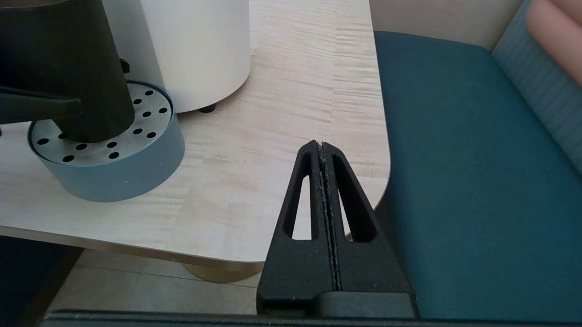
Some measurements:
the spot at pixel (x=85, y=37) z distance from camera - 0.19 m
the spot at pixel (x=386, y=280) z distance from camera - 0.07 m
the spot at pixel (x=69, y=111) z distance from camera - 0.20 m
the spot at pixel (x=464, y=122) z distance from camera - 0.78 m
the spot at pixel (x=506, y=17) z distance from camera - 1.09 m
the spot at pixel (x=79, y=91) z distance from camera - 0.21 m
